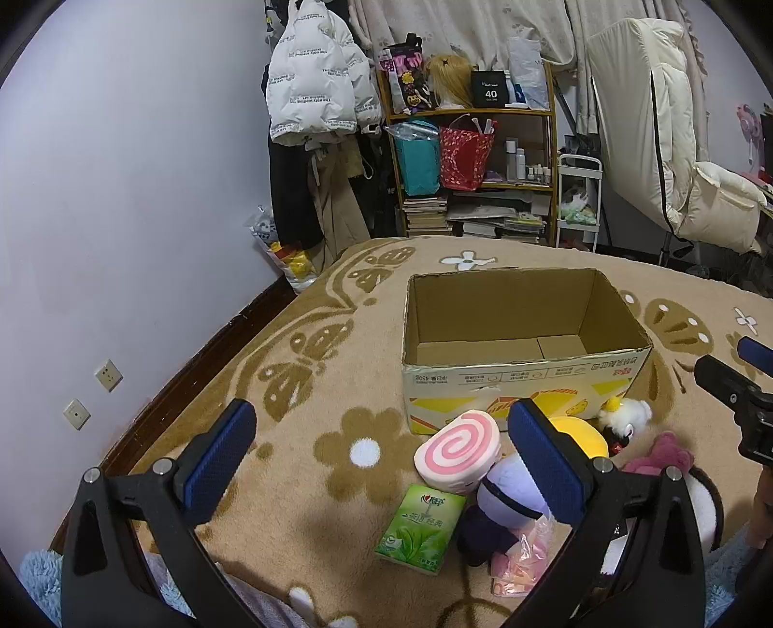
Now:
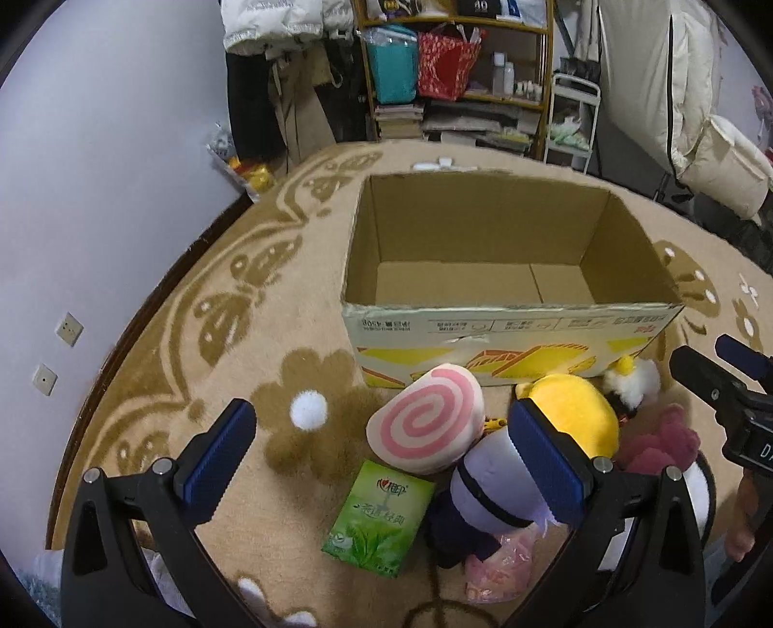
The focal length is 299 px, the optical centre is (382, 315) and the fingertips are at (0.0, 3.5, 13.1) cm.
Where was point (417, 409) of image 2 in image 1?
[451, 440]
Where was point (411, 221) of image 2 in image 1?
[443, 310]
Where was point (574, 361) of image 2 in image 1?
[569, 404]
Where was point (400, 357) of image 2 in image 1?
[439, 406]
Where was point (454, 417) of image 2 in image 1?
[478, 443]
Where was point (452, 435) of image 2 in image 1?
[478, 455]
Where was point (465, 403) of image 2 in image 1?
[486, 434]
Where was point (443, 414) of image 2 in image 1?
[470, 442]
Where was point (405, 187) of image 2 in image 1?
[439, 284]
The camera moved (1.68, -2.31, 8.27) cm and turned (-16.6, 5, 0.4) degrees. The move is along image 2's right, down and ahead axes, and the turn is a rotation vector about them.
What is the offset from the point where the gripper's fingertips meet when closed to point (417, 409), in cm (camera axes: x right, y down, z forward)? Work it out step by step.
Same point in image 1: (451, 440)
Lens distortion: too large to triangulate
Depth by eye ≈ 17.9 cm
Right of the camera ≈ 2.2 cm
Down from the camera ≈ 5.9 cm
From the fingertips = (right, down, depth) - fingertips = (2.2, 5.9, 17.9) - (0.0, 3.5, 13.1) = (2.2, 2.4, 4.8) cm
Would the fingertips close on that exact spot? no
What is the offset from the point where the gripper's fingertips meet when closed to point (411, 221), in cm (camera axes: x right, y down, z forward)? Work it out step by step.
Same point in image 1: (443, 310)
Lens distortion: small
With the camera's turn undone = (443, 310) rotated by (16.6, -5, -0.4) degrees = (418, 221)
Parallax in x = 418 - 411 = 7 px, too small to triangulate
Depth by eye ≈ 26.9 cm
Right of the camera ≈ 2.7 cm
Down from the camera ≈ -8.8 cm
From the fingertips = (right, down, depth) - fingertips = (2.7, -8.8, 26.9) - (0.0, 3.5, 13.1) = (2.7, -12.3, 13.8) cm
Would the fingertips close on that exact spot? no
